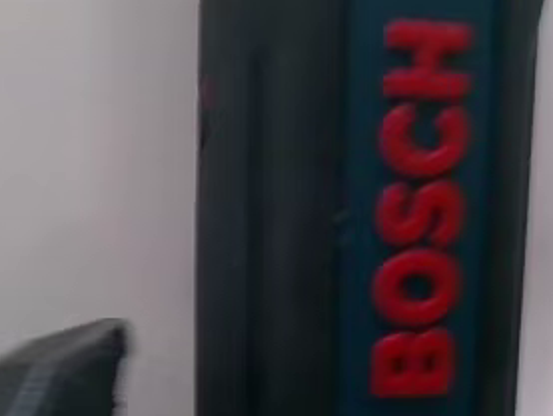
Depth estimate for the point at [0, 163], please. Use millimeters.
111 mm
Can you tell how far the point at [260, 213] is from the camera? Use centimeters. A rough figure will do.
8 cm
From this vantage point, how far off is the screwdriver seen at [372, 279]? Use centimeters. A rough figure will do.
8 cm
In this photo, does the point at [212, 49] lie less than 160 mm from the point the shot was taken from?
yes
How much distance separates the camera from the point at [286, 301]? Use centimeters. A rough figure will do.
8 cm
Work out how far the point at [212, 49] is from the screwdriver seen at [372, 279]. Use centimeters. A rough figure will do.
3 cm
